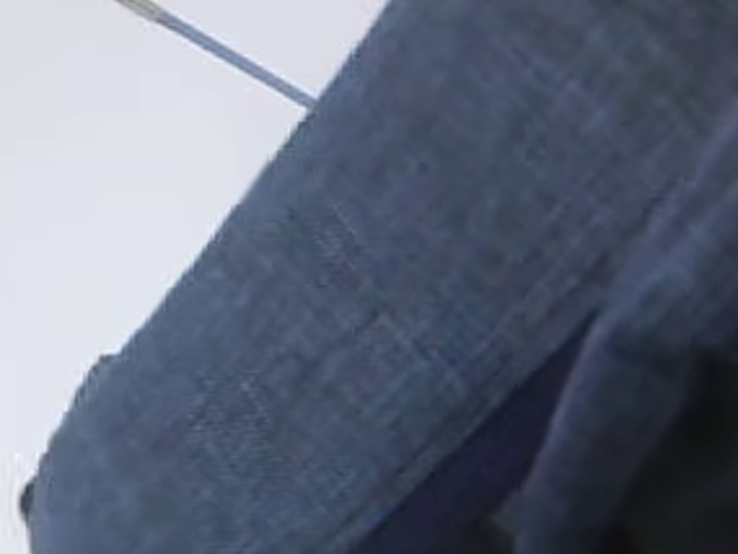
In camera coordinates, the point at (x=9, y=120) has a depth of 348 millimetres.
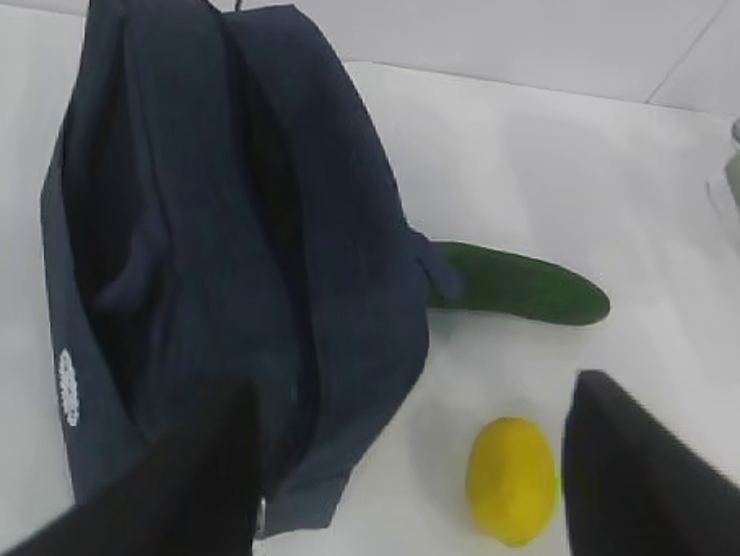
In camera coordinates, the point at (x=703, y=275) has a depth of 624 millimetres.
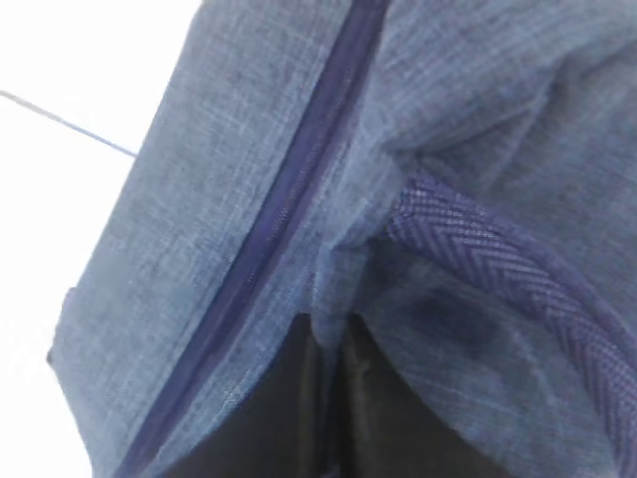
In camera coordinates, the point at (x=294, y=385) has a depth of 85 millimetres.
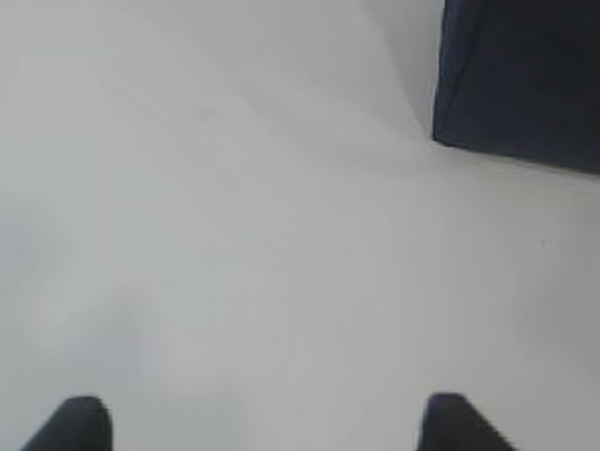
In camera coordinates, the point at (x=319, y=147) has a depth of 403 millimetres.
